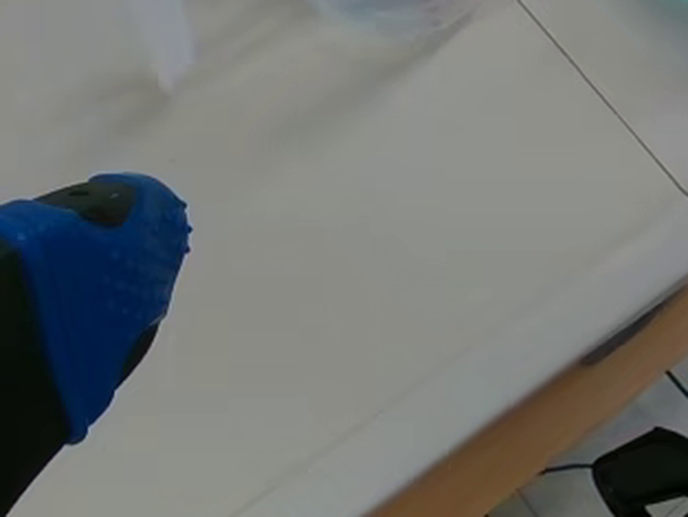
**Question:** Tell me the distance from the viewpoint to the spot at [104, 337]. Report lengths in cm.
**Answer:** It's 10.1 cm away.

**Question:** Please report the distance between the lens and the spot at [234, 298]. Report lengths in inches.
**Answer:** The camera is 11.6 in from the spot at [234, 298].

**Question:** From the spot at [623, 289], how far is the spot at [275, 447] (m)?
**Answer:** ~0.123 m

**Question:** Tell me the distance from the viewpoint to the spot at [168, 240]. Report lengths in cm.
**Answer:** Its depth is about 11.2 cm.

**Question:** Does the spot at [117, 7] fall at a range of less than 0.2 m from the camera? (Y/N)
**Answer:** N.

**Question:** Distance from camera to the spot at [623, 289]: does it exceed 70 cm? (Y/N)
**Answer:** N.

